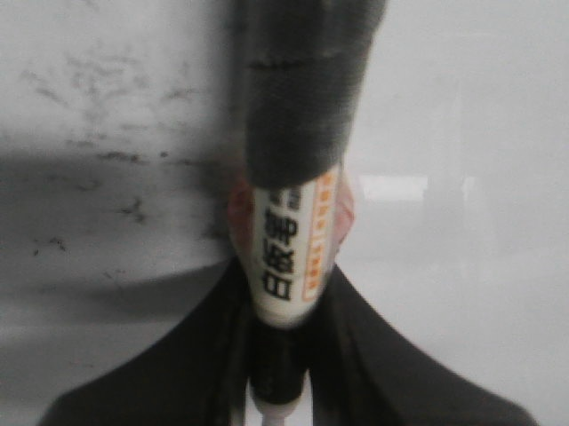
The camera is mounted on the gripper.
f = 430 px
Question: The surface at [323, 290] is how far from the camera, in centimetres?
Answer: about 9.8 centimetres

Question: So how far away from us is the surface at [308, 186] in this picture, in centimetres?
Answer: about 8.1 centimetres

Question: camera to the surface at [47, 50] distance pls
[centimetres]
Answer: about 8.4 centimetres

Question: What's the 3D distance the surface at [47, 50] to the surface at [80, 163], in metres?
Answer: about 0.026 metres

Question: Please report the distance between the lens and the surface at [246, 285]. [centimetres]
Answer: about 10.1 centimetres

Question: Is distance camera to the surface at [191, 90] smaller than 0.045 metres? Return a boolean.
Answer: false

